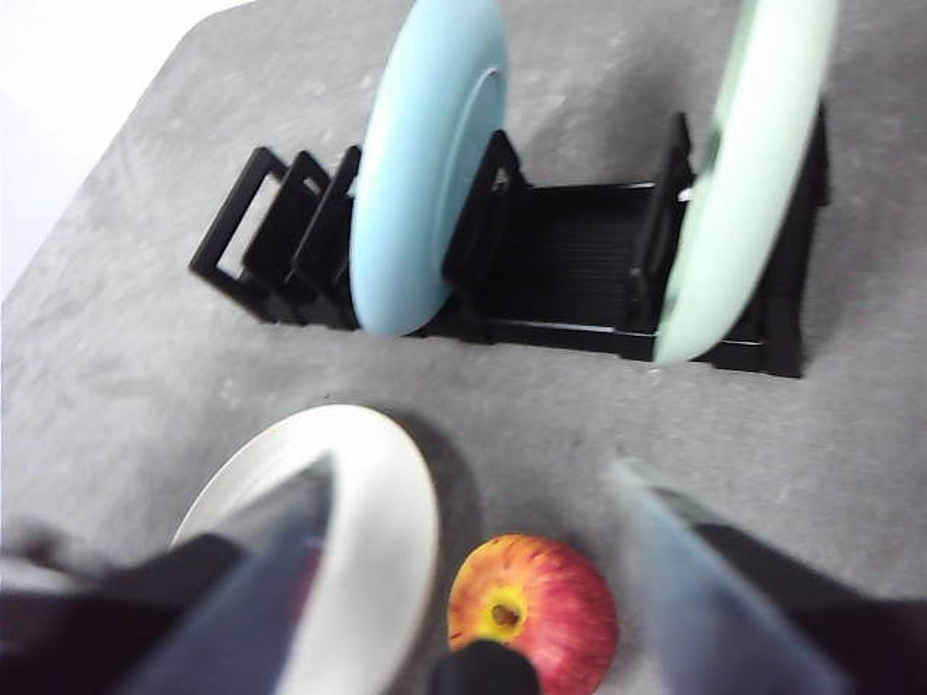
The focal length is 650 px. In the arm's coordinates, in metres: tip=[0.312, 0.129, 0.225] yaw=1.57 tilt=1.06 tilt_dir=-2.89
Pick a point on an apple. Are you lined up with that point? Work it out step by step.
Apple: pixel (543, 610)
Going straight down, the gripper lands at: (666, 666)
Gap right in the image ≈ -0.034 m
Gap up in the image ≈ 0.012 m
Image right, in the arm's axes = (cos(yaw), sin(yaw)) = (cos(1.57), sin(1.57)) = (0.001, 1.000)
Image up, in the arm's axes = (-sin(yaw), cos(yaw)) = (-1.000, 0.001)
Move = gap right * image right + gap up * image up = -0.034 * (0.001, 1.000) + 0.012 * (-1.000, 0.001) = (-0.012, -0.034) m
Goal = tip + move = (0.312, 0.129) + (-0.012, -0.034) = (0.300, 0.095) m
Length of the move = sqrt((-0.012)^2 + (-0.034)^2) = 0.036 m
Lined up (within 0.02 m)? 0.036 >= 0.02, so no
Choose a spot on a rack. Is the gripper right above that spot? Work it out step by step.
Rack: pixel (564, 275)
Going straight down, the gripper lands at: (666, 666)
Gap right in the image ≈ -0.022 m
Gap up in the image ≈ 0.225 m
Image right, in the arm's axes = (cos(yaw), sin(yaw)) = (cos(1.57), sin(1.57)) = (0.001, 1.000)
Image up, in the arm's axes = (-sin(yaw), cos(yaw)) = (-1.000, 0.001)
Move = gap right * image right + gap up * image up = -0.022 * (0.001, 1.000) + 0.225 * (-1.000, 0.001) = (-0.225, -0.022) m
Goal = tip + move = (0.312, 0.129) + (-0.225, -0.022) = (0.087, 0.107) m
Length of the move = sqrt((-0.225)^2 + (-0.022)^2) = 0.226 m
Lined up (within 0.02 m)? 0.226 >= 0.02, so no
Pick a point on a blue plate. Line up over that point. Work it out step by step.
Blue plate: pixel (429, 159)
Going straight down, the gripper lands at: (666, 666)
Gap right in the image ≈ -0.044 m
Gap up in the image ≈ 0.182 m
Image right, in the arm's axes = (cos(yaw), sin(yaw)) = (cos(1.57), sin(1.57)) = (0.001, 1.000)
Image up, in the arm's axes = (-sin(yaw), cos(yaw)) = (-1.000, 0.001)
Move = gap right * image right + gap up * image up = -0.044 * (0.001, 1.000) + 0.182 * (-1.000, 0.001) = (-0.182, -0.044) m
Goal = tip + move = (0.312, 0.129) + (-0.182, -0.044) = (0.130, 0.085) m
Length of the move = sqrt((-0.182)^2 + (-0.044)^2) = 0.187 m
Lined up already (within 0.02 m)? 0.187 >= 0.02, so no
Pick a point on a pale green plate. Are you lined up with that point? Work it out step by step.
Pale green plate: pixel (740, 174)
Going straight down, the gripper lands at: (666, 666)
Gap right in the image ≈ 0.072 m
Gap up in the image ≈ 0.110 m
Image right, in the arm's axes = (cos(yaw), sin(yaw)) = (cos(1.57), sin(1.57)) = (0.001, 1.000)
Image up, in the arm's axes = (-sin(yaw), cos(yaw)) = (-1.000, 0.001)
Move = gap right * image right + gap up * image up = 0.072 * (0.001, 1.000) + 0.110 * (-1.000, 0.001) = (-0.110, 0.072) m
Goal = tip + move = (0.312, 0.129) + (-0.110, 0.072) = (0.202, 0.201) m
Length of the move = sqrt((-0.110)^2 + 0.072^2) = 0.131 m
Lined up (within 0.02 m)? 0.131 >= 0.02, so no
